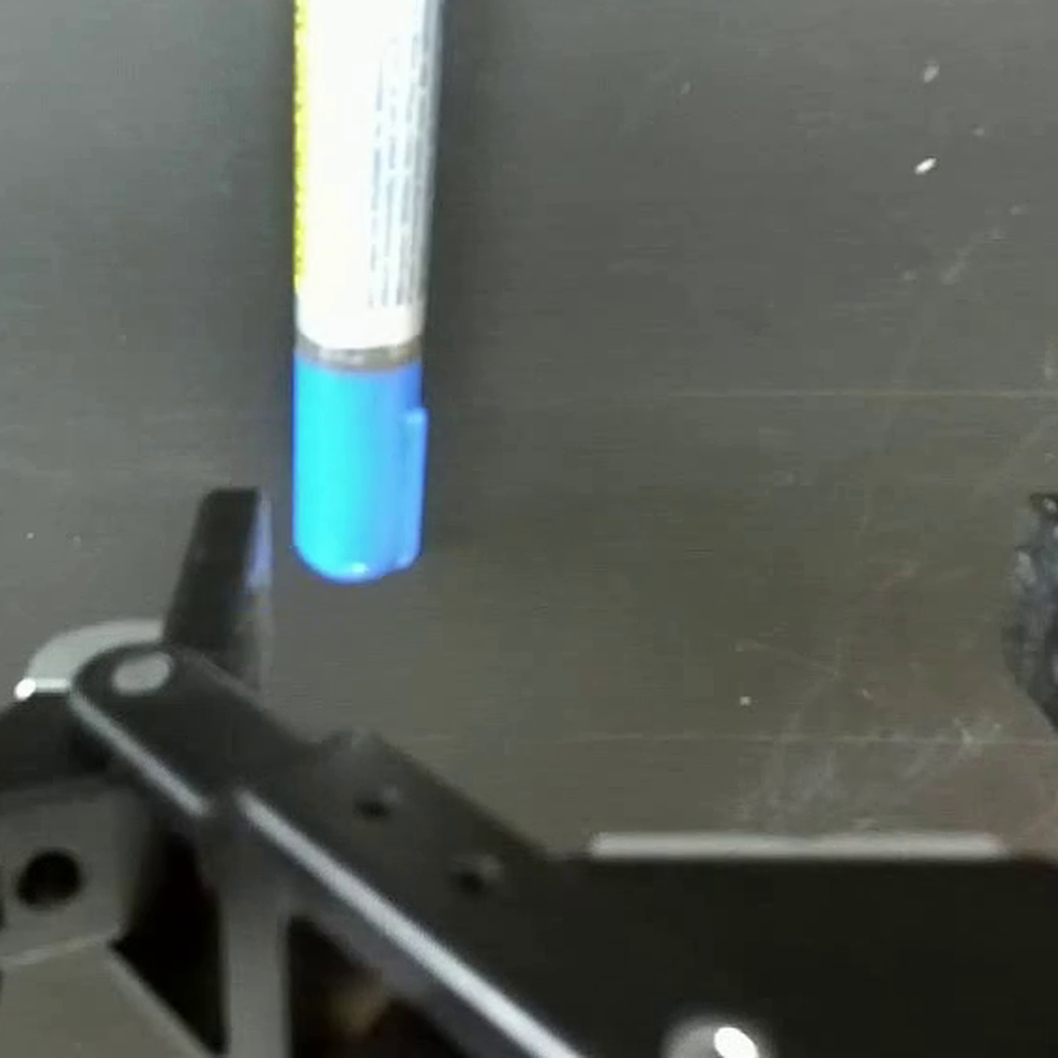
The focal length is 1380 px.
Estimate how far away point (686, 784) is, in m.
0.246
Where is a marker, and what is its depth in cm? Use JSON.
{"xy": [368, 80], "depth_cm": 17.5}
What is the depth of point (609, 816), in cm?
24.9
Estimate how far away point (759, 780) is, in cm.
24.6
